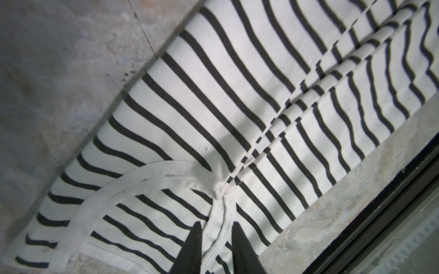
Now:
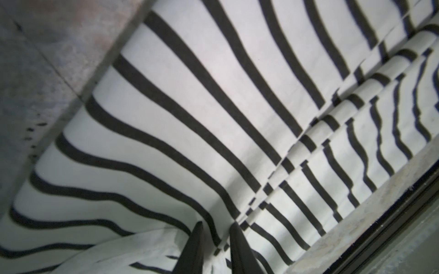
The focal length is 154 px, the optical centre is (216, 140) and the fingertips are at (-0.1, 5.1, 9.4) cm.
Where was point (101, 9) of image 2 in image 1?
[176, 7]
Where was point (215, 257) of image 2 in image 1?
[227, 183]
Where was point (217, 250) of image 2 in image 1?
[230, 178]
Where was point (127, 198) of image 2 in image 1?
[172, 129]
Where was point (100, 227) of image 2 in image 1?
[151, 150]
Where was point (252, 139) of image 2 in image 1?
[258, 94]
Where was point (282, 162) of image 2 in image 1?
[281, 115]
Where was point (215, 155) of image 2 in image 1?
[233, 105]
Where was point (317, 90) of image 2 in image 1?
[303, 60]
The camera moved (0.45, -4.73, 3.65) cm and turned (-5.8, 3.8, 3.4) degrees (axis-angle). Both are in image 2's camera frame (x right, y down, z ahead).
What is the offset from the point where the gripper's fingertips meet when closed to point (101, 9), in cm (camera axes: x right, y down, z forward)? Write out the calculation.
Match in image 1: (176, 7)
Lens distortion: small
Without the rotation = (176, 7) rotated by (5.8, -3.8, -3.4) degrees = (151, -23)
Shift in x = 151 - 101 = 50 px
Pixels from centre = 151 - 216 = -65 px
Depth = (focal length * move right - pixels from centre * move ahead) / shift = (154 * 0.45 - (-65) * 3.65) / 50 = (69.3 - (-237.25)) / 50 = 306.55 / 50 = 6.1 cm
Right of the camera ≈ -4.6 cm
Down from the camera ≈ -4.9 cm
From the fingertips = (right, down, depth) - fingertips = (-4.6, -4.9, 6.1) - (-0.1, 5.1, 9.4) = (-4.5, -10.0, -3.3) cm
If I closed now, would that point be between the fingertips? no
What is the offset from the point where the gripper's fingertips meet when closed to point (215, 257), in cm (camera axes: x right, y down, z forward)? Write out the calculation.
Match in image 1: (227, 183)
Lens distortion: small
Without the rotation = (227, 183) rotated by (5.8, -3.8, -3.4) degrees = (219, 166)
Shift in y = 166 - 257 = -91 px
Pixels from centre = 166 - 140 = 26 px
Depth = (focal length * move down - pixels from centre * move ahead) / shift = (154 * (-4.73) - 26 * 3.65) / (-91) = (-728.42 - 94.9) / (-91) = -823.32 / (-91) = 9.0 cm
Right of the camera ≈ -0.1 cm
Down from the camera ≈ 6.4 cm
From the fingertips = (right, down, depth) - fingertips = (-0.1, 6.4, 9.0) - (-0.1, 5.1, 9.4) = (0.0, 1.3, -0.4) cm
If I closed now, would that point be between the fingertips? maybe
